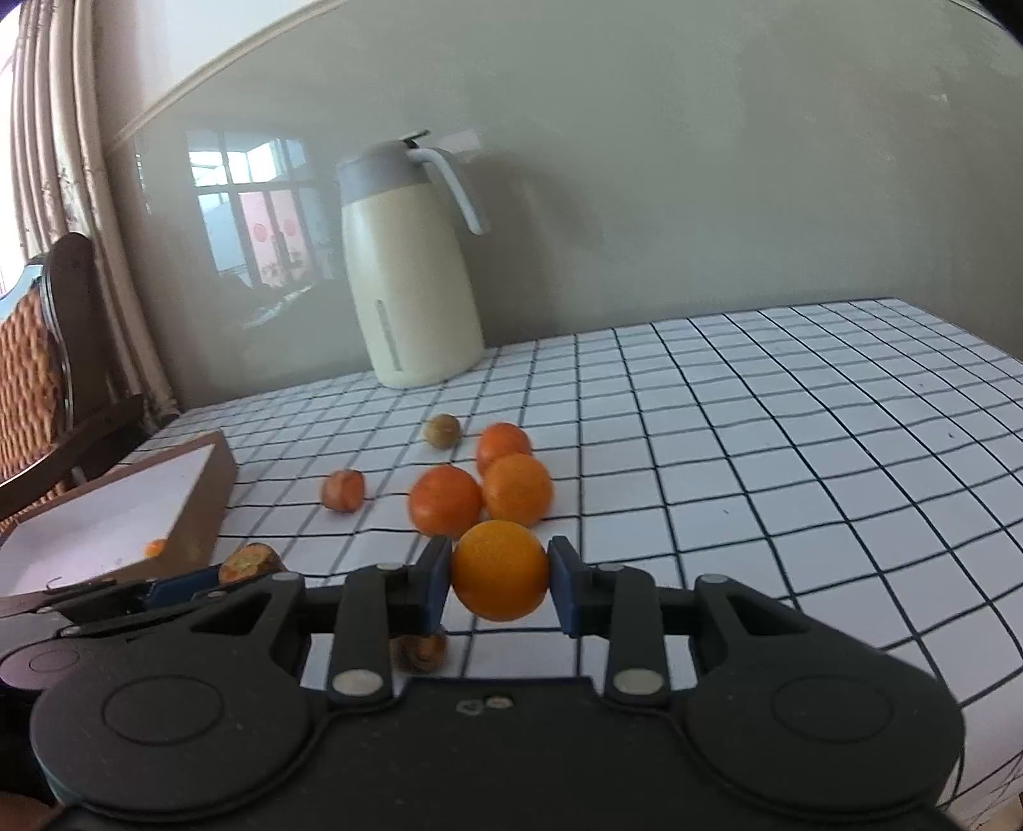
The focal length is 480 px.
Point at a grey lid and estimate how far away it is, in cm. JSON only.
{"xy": [382, 169], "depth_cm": 42.2}
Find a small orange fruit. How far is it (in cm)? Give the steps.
Location: (343, 491)
Edges: (343, 470), (343, 512)
Size in pixels = 512 - 470 = 42 px
Physical size ≈ 2.8 cm
Distance = focal length · physical size / size in pixels = 480 · 2.8 / 42 = 32.0 cm
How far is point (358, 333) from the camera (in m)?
0.638
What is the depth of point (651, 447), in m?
0.304
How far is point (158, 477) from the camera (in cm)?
38.3
